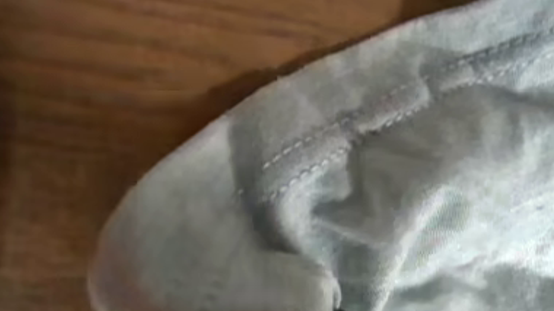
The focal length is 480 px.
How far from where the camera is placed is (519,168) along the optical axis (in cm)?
11.2

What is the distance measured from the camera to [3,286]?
9.5 cm

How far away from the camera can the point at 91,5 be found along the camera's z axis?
9.6 cm

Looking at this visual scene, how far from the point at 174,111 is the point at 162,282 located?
3.5 centimetres

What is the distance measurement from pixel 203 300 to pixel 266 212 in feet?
0.074

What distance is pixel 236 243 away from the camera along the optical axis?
0.102m

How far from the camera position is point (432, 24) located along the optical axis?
0.110 m

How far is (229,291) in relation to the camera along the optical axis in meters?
0.101

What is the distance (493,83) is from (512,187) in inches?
1.04

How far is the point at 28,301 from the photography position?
9.6 centimetres

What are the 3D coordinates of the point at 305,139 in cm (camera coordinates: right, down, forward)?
(0.7, -0.3, 10.5)

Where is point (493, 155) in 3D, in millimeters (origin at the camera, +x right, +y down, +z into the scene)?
(52, 0, 109)

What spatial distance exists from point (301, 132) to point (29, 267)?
0.060m

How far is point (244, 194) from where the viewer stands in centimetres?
10.3

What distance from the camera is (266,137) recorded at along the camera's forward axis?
0.103m

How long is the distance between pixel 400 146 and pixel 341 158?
14 millimetres

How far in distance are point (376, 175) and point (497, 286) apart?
4.8 centimetres

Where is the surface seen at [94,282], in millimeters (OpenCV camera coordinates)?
(-37, 26, 99)
